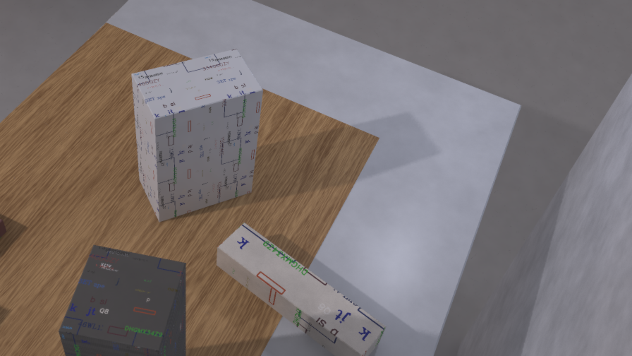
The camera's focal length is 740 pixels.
How far from the camera would you say the surface at <367, 315> is? Use a full sentence. Looking through the camera, the surface at <367, 315> is about 74.0 cm away.
the depth at the surface at <266, 132>? Use a full sentence. Measured from the camera, the surface at <266, 132> is 92.4 cm away.
Determine the additional camera distance of the surface at <509, 54> over the box at <196, 132>. Use a full sentence. How much farther the surface at <509, 54> is than the box at <196, 132> from the camera: 137.9 cm.
what's the real distance the surface at <367, 315> to the box at <196, 132>
Use a full sentence. Between the surface at <367, 315> and the box at <196, 132>, the distance is 24.9 cm.
